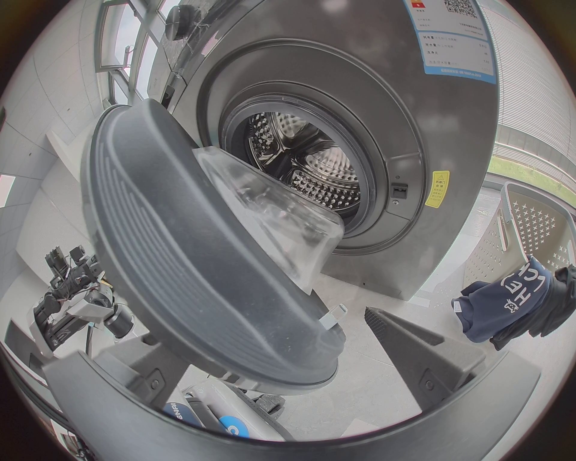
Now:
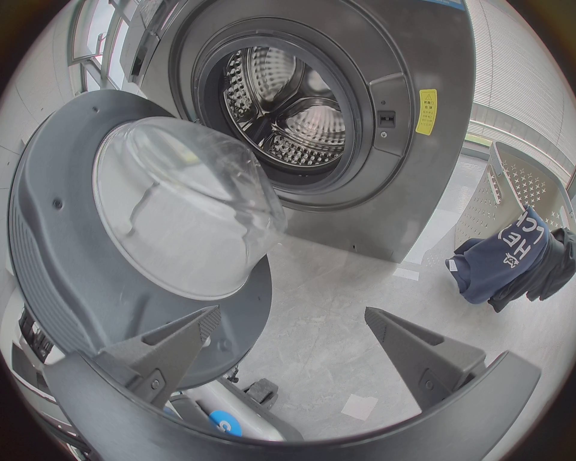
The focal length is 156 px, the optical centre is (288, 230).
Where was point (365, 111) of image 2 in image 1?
[380, 182]
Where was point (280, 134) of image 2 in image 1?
[299, 168]
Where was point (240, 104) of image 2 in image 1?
[263, 141]
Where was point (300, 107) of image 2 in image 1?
[319, 147]
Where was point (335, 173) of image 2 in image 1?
[350, 225]
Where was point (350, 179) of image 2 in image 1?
[363, 232]
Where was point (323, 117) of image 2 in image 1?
[341, 156]
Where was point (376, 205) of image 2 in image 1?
[386, 255]
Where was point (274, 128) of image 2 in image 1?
[293, 163]
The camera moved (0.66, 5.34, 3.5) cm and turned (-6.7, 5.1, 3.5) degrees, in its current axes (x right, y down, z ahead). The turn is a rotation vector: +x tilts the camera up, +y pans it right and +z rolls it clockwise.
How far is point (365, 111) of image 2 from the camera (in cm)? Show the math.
Match in image 1: (380, 182)
Lens distortion: too large to triangulate
Estimated depth ≈ 15.1 cm
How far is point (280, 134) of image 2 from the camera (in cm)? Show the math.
Match in image 1: (299, 168)
Lens distortion: too large to triangulate
Estimated depth ≈ 56.0 cm
